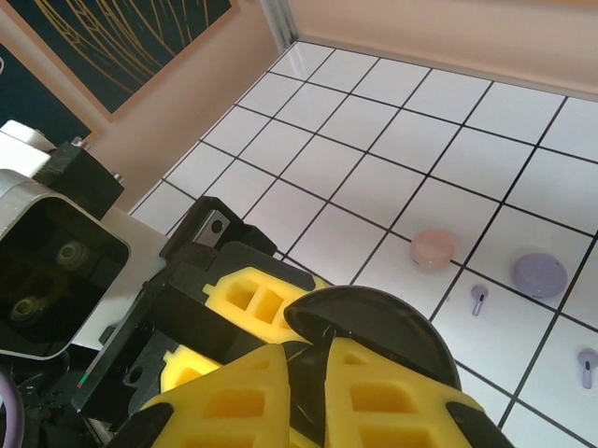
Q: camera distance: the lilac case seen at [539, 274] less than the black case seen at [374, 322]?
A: no
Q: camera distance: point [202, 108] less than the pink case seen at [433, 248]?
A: no
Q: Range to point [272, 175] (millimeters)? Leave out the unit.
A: 588
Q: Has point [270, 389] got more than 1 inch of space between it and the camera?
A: yes
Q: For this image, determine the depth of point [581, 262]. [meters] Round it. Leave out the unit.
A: 0.39
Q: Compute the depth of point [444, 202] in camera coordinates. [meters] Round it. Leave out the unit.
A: 0.48
